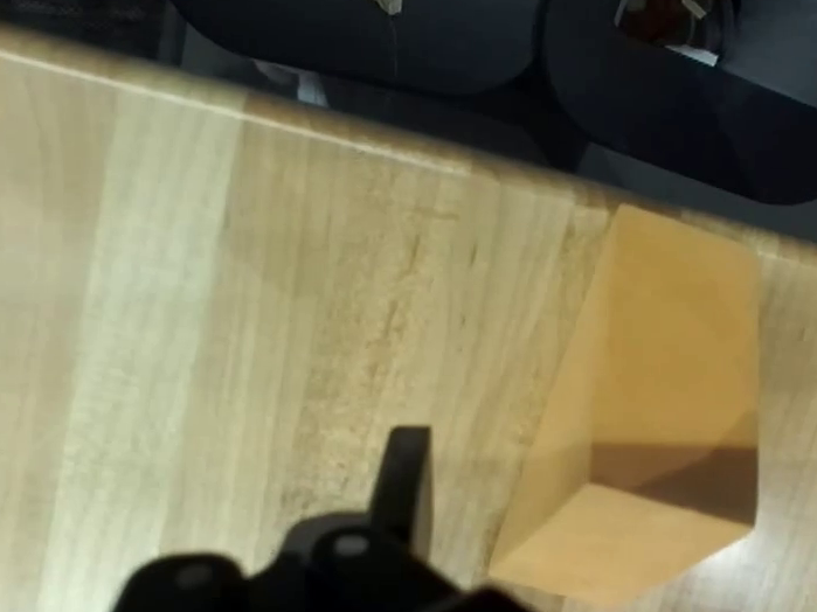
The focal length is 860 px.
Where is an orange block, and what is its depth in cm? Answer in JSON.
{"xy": [632, 503], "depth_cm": 17.1}
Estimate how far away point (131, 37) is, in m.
1.021
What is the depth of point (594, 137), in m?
0.641
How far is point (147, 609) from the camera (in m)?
0.100
